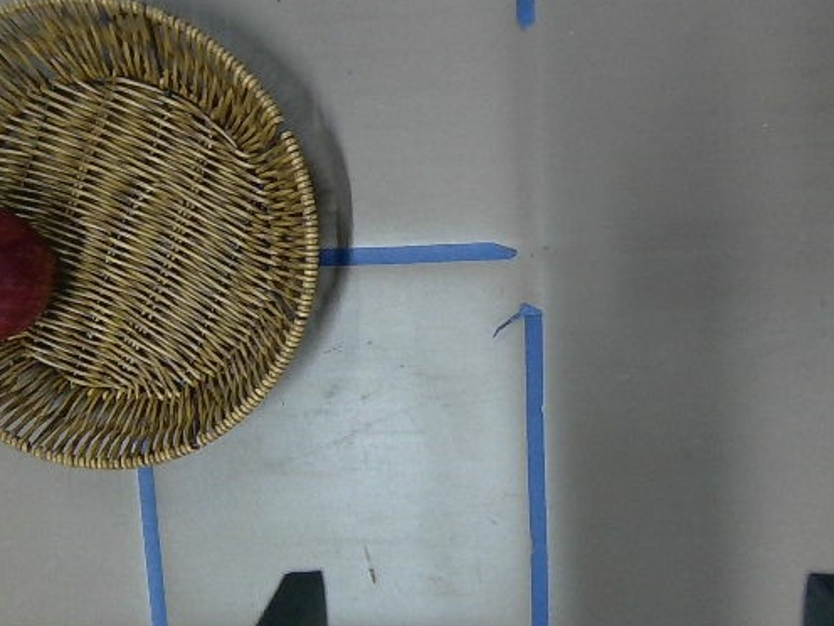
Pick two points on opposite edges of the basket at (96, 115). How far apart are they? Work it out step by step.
Physical size ≈ 24.3 cm
Opposite edges: (129, 0), (129, 466)
Size in the image = 466 - 0 = 466 px
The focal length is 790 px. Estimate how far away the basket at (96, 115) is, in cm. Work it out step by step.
Distance from the camera = focal length · physical size / size in the image = 790 · 24.3 / 466 = 41.2 cm
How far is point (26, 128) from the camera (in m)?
0.432
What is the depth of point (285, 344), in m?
0.412
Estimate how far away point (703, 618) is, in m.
0.459
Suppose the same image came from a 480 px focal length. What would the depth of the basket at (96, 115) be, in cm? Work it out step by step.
Distance from the camera = focal length · physical size / size in the image = 480 · 24.3 / 466 = 25.0 cm
